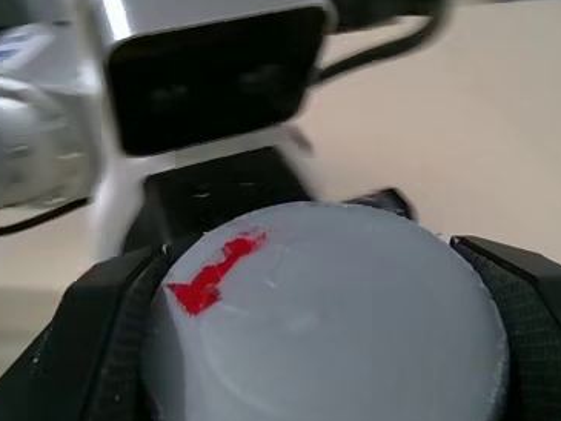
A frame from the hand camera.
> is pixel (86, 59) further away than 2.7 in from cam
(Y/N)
Y
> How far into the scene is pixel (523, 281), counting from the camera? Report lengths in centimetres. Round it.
about 8 cm
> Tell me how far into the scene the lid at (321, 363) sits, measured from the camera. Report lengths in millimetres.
about 72 mm
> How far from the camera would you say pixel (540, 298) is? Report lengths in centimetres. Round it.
about 7 cm
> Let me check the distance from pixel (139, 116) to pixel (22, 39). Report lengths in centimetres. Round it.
about 12 cm
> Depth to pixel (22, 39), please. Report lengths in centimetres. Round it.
about 21 cm
